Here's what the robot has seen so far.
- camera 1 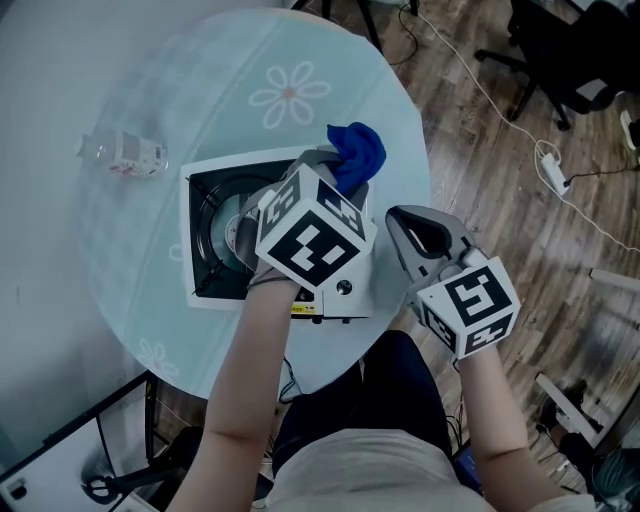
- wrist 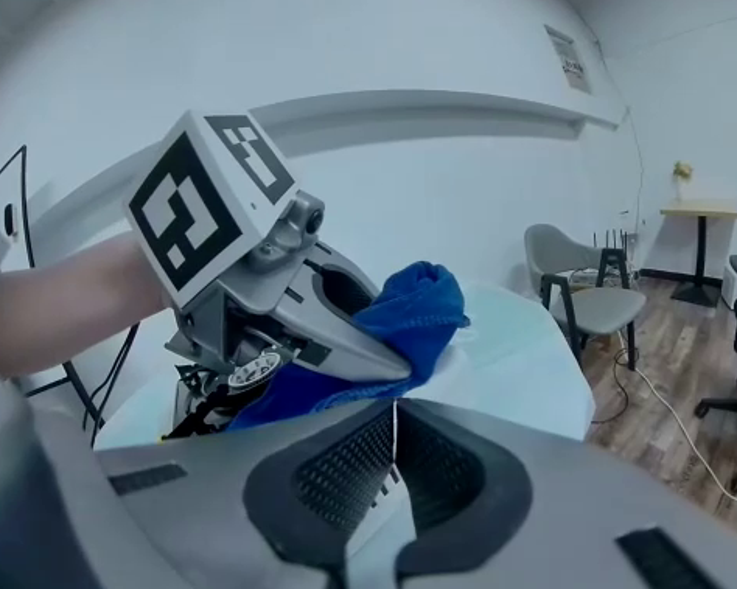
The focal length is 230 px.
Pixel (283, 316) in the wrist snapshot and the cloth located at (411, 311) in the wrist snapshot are 73 mm apart.
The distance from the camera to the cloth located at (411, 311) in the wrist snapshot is 143 mm.
